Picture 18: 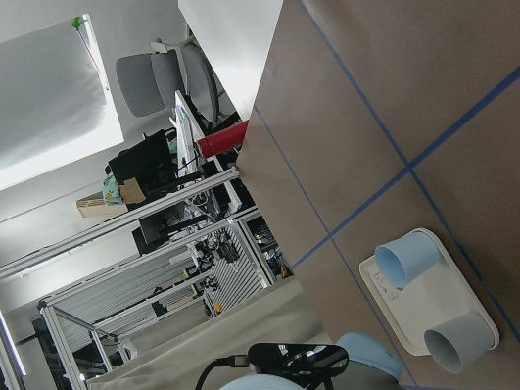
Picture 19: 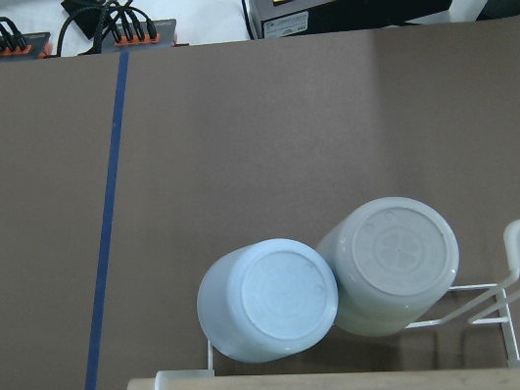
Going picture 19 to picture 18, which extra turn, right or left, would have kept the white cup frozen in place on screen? right
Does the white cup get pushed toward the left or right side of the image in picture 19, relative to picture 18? left
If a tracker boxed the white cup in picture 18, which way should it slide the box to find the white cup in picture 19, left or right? left
